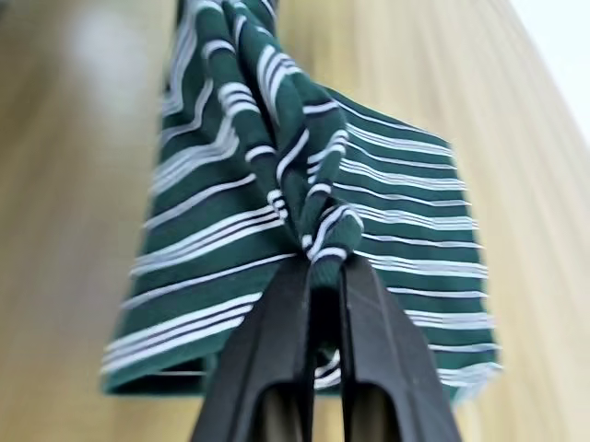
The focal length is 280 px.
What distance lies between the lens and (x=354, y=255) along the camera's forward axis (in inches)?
3.14

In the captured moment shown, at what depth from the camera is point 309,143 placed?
97 millimetres

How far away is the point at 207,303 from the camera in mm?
120

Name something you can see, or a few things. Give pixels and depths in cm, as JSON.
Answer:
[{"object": "cloth", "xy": [313, 212], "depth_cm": 8.6}]

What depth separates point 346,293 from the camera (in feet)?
0.224

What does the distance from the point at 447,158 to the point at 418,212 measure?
0.340 ft

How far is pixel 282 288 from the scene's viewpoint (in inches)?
2.76

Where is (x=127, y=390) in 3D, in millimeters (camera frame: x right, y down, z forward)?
(-70, 63, 113)

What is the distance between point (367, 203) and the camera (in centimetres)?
21.7

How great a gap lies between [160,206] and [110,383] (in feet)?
0.260

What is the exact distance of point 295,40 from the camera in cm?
27.7

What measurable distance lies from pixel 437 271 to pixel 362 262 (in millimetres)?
172

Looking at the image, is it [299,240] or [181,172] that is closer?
[299,240]

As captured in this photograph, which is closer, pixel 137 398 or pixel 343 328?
pixel 343 328

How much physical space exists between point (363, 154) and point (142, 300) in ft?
0.641

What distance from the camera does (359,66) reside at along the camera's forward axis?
31.6cm

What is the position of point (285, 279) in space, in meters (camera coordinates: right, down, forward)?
(-0.004, 0.011, 0.072)

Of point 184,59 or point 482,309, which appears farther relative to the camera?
point 482,309
